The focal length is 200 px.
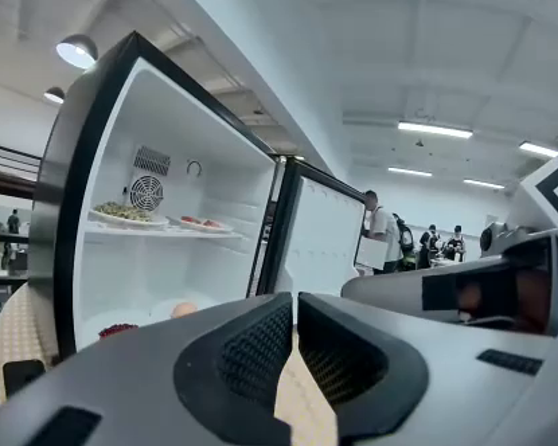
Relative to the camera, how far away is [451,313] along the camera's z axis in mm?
81

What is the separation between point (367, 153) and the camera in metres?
5.012

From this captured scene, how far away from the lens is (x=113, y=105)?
153 millimetres

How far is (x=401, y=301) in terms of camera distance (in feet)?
0.329

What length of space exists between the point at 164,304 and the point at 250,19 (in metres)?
1.865

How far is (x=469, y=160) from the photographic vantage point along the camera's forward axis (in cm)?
385.1

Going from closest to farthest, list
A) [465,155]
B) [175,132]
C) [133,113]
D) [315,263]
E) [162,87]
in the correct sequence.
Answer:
1. [162,87]
2. [133,113]
3. [175,132]
4. [315,263]
5. [465,155]

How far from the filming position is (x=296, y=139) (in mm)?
2743

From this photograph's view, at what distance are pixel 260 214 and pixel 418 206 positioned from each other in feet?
19.371

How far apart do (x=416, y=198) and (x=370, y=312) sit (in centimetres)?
619.1

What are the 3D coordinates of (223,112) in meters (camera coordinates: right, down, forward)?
(-0.092, -0.178, 0.294)

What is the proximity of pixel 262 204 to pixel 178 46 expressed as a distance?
12.753 ft

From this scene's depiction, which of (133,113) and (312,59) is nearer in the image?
(133,113)

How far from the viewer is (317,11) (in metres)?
1.803

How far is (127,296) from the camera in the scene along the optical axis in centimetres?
41.6

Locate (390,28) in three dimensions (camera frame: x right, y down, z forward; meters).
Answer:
(1.487, -2.554, 1.737)

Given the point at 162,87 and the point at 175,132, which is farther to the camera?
the point at 175,132

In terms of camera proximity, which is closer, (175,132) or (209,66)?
(175,132)

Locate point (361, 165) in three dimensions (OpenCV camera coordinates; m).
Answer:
(2.382, -1.623, 5.439)

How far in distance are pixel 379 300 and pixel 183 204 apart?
0.524 metres

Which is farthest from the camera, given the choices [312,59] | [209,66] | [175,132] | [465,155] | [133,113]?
[465,155]

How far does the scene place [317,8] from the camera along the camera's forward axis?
1.753m

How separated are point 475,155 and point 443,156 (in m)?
0.836
